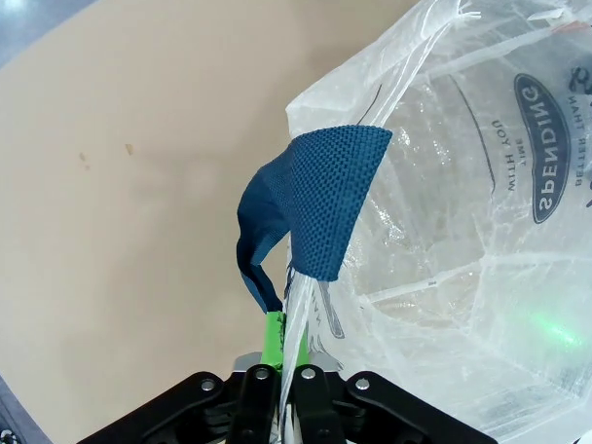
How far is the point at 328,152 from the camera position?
101 millimetres

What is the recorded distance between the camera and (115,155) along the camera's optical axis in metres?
0.34

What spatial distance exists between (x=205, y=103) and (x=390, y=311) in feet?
0.93

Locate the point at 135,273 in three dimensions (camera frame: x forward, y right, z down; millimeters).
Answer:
(361, -177, 56)

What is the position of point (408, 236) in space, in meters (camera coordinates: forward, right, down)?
(0.329, 0.109, 0.013)

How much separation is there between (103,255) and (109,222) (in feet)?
0.13

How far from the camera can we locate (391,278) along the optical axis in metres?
0.33

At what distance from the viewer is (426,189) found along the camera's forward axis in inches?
12.64

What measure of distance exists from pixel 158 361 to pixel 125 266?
12.3 cm

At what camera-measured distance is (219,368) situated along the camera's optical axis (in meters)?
0.39

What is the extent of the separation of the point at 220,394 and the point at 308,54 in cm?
36.2

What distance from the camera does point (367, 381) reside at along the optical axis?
9.5 centimetres

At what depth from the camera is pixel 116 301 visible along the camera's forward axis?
36.0cm

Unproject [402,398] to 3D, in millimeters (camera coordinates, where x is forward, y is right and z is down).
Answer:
(87, 30, 49)

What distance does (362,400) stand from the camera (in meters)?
0.09

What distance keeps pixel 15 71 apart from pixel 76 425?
47.5cm

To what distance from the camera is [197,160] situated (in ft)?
1.18

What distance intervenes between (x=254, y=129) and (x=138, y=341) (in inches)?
10.87
